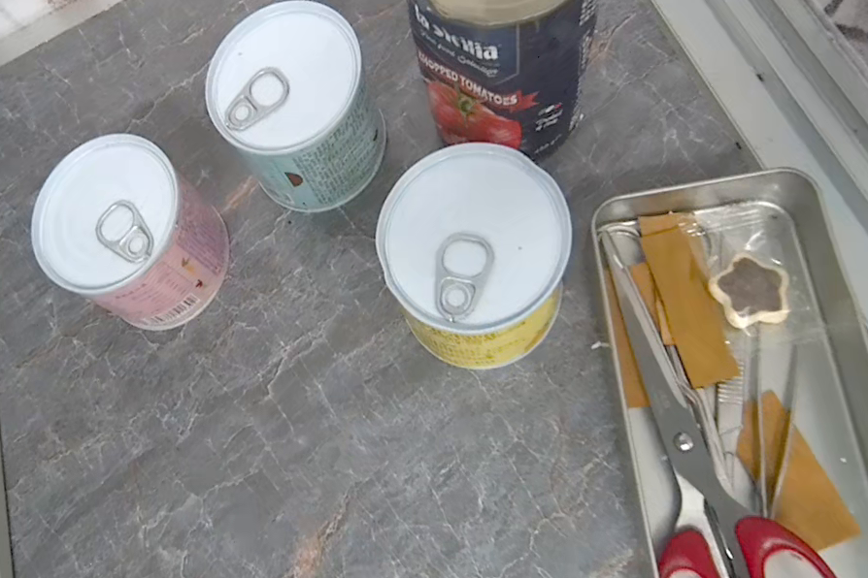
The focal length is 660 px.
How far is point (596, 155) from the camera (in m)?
0.319
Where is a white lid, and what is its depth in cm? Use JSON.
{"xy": [298, 41], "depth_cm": 30.7}
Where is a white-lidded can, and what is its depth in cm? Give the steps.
Location: (291, 110)
Edge pixels: (240, 152), (362, 59)
Size in the image = √((362 - 240)² + (152 - 59)²) = 153 px
True size ≈ 6.7 cm
Depth = focal length × true size / size in the image = 660 × 6.7 / 153 = 28.9 cm
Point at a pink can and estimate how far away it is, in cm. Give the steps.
Location: (130, 239)
Edge pixels: (70, 290), (188, 184)
Size in the image = √((188 - 70)² + (290 - 184)²) = 159 px
True size ≈ 7.0 cm
Depth = focal length × true size / size in the image = 660 × 7.0 / 159 = 29.1 cm
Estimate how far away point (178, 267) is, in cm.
31.2
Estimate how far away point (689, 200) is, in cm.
28.7
